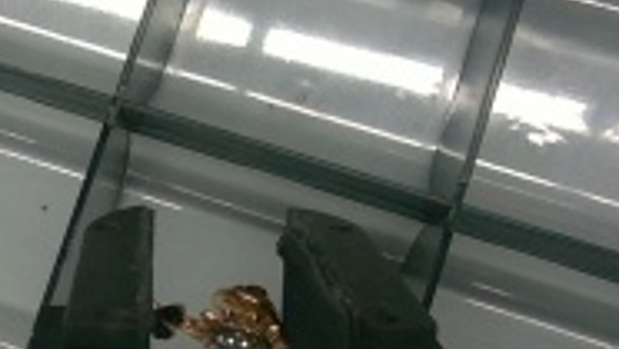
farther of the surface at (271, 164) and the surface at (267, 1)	The surface at (267, 1)
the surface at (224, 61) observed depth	14.8 cm
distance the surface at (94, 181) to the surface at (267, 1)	5.6 cm
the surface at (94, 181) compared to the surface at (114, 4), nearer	The surface at (94, 181)
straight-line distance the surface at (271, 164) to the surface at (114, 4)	5.1 cm
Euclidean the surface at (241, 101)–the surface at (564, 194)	6.4 cm
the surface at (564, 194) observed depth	15.0 cm
